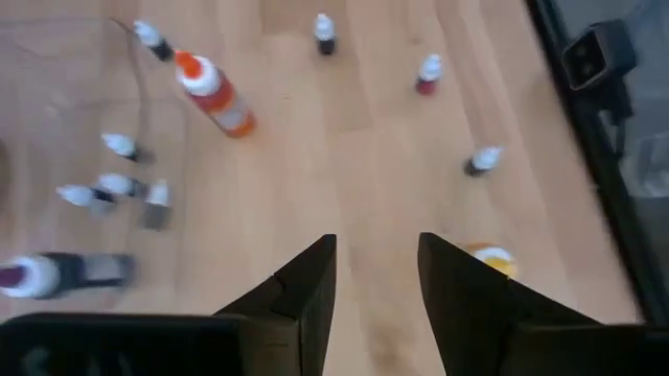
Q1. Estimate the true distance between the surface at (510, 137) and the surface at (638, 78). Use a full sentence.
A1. Measured in 3D, the distance from the surface at (510, 137) to the surface at (638, 78) is 13.5cm.

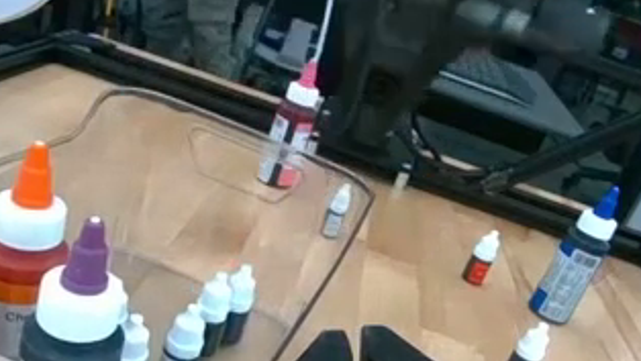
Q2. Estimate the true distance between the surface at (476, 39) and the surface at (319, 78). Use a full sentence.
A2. Measured in 3D, the distance from the surface at (476, 39) to the surface at (319, 78) is 32.9cm.

